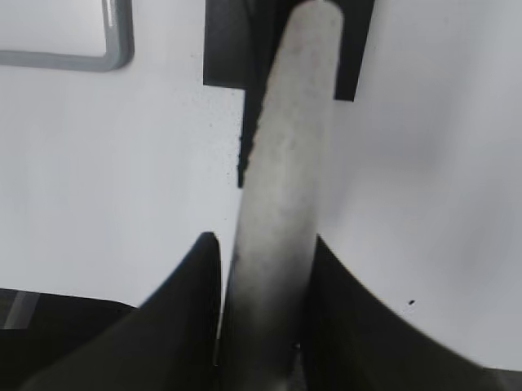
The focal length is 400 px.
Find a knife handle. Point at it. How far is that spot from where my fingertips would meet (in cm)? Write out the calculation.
Where the fingertips would meet: pixel (258, 264), depth ~ 12.1 cm
Knife handle: pixel (277, 204), depth ~ 7.8 cm
Ahead = object depth - fingertip depth = 7.8 - 12.1 = -4.3 cm
Right of the fingertips ~ 0.4 cm
Down from the fingertips ~ -2.1 cm
Straight-line distance = sqrt(ahead**2 + right**2 + down**2) = sqrt((-4.3)**2 + 0.4**2 + (-2.1)**2) = 4.8 cm
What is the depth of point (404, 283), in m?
0.260
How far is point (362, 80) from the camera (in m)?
0.202
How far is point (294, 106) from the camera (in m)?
0.072
